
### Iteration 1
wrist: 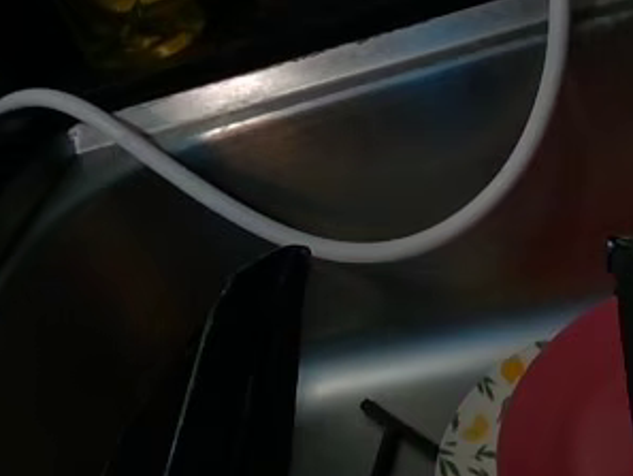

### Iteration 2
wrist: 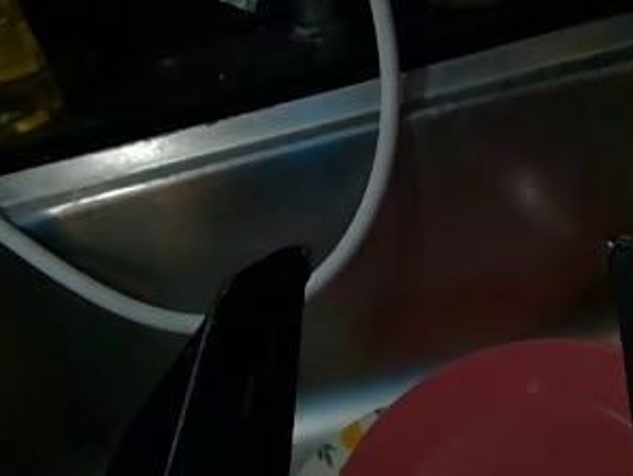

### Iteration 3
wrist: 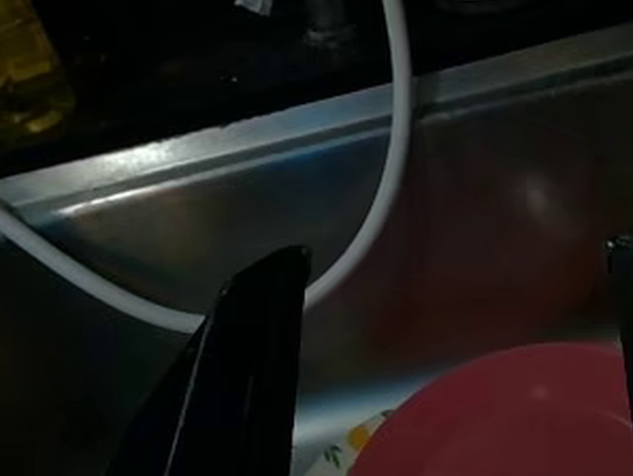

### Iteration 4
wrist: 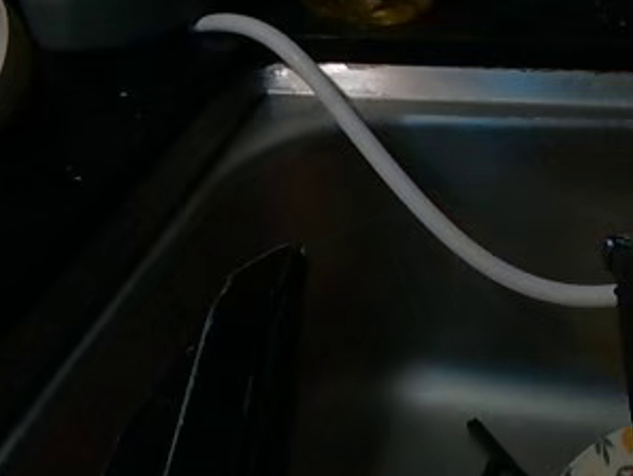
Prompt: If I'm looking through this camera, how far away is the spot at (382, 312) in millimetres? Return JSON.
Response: {"answer_mm": 500}

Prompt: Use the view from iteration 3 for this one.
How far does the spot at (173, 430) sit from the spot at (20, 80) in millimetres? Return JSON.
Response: {"answer_mm": 491}

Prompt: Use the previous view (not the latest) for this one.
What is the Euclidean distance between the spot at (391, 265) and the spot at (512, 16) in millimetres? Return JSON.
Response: {"answer_mm": 162}

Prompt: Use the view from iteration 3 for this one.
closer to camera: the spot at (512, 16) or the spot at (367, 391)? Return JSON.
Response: {"answer": "spot at (512, 16)"}

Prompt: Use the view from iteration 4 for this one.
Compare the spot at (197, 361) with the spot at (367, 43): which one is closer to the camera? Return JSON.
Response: {"answer": "spot at (197, 361)"}

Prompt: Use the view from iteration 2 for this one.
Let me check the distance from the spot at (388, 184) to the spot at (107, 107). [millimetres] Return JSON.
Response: {"answer_mm": 177}

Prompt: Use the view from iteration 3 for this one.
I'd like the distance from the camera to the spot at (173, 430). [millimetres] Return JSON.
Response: {"answer_mm": 77}

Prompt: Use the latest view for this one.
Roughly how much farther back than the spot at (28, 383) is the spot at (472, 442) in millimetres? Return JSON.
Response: {"answer_mm": 186}

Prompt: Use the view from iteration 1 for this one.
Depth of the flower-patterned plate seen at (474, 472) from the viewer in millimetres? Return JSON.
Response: {"answer_mm": 468}

